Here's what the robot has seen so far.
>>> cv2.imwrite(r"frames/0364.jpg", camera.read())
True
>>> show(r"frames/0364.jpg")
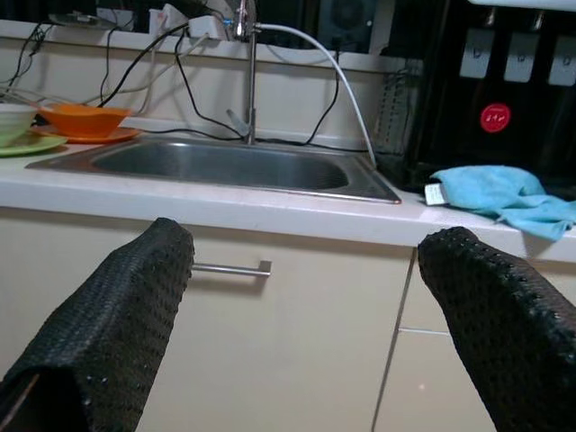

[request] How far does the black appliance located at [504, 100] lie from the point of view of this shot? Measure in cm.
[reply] 56.9
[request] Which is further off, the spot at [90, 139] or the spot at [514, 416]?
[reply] spot at [90, 139]
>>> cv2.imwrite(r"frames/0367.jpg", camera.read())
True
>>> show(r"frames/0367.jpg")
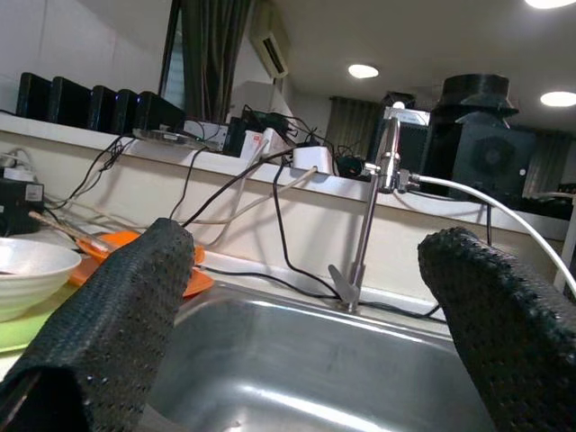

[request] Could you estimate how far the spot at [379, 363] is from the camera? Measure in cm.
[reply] 59.4
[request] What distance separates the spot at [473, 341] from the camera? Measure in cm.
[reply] 8.0
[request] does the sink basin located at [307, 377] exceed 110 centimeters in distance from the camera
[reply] no
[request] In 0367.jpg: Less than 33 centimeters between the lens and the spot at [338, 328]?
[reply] no
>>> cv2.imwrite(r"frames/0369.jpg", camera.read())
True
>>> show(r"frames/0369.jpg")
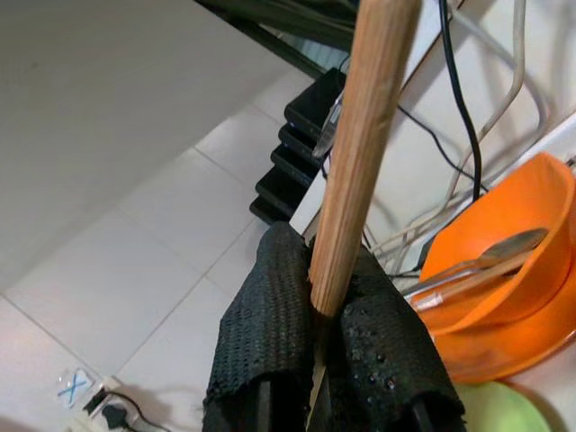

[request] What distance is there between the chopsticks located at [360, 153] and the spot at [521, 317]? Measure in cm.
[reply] 28.5
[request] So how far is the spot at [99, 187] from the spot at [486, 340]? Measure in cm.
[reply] 87.6
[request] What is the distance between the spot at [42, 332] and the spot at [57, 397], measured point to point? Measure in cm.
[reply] 12.9
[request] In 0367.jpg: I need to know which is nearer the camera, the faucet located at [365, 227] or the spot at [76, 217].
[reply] faucet located at [365, 227]
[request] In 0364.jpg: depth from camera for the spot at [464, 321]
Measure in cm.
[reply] 8.3
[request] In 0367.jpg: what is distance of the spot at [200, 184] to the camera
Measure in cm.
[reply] 74.3
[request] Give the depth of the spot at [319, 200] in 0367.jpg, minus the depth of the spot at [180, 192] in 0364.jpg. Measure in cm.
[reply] 25.4
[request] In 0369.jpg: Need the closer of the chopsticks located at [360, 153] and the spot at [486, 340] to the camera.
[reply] chopsticks located at [360, 153]
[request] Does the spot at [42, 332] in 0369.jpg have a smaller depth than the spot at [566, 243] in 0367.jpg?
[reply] no
